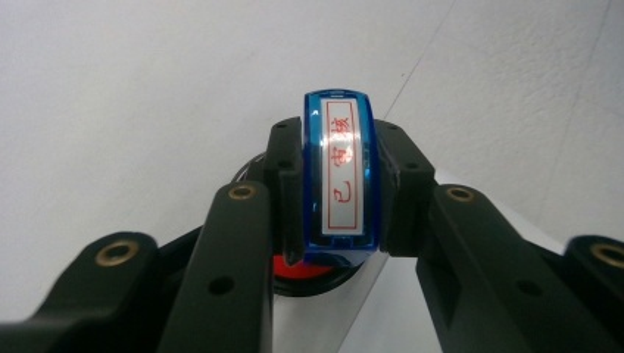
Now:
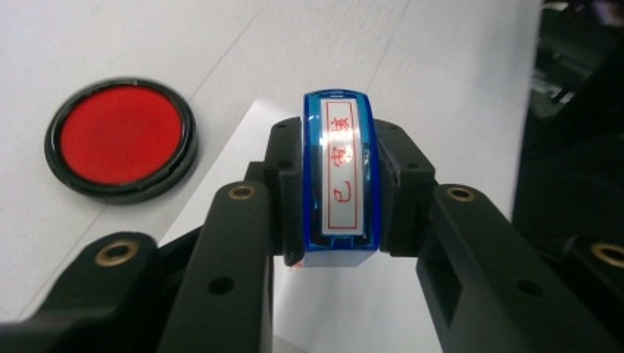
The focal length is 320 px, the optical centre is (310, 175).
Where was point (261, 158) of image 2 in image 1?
hidden
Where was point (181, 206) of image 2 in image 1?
[360, 303]
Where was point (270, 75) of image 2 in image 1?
[442, 138]
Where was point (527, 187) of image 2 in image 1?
out of view
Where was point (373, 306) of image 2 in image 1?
out of view
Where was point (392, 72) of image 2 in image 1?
[586, 137]
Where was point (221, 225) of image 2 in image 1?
on the gripper
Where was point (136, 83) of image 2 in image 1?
hidden
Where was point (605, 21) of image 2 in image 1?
out of view
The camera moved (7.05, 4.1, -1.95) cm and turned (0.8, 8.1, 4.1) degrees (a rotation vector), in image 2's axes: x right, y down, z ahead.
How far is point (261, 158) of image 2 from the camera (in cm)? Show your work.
Same point in image 1: hidden, so can't triangulate
Depth by eye ~ 17.6 cm
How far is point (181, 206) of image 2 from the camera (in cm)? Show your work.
Same point in image 1: (360, 303)
Lens distortion: small
Without the rotation = (360, 303) rotated by (-0.8, -8.1, -4.1) degrees = (324, 304)
Parallax in x = 324 - 181 = 143 px
Pixels from centre = 324 - 310 = 14 px
Depth = (focal length * move right - pixels from centre * move ahead) / parallax = (320 * 7.05 - 14 * (-1.95)) / 143 = (2256 - (-27.3)) / 143 = 2283.3 / 143 = 16.0 cm
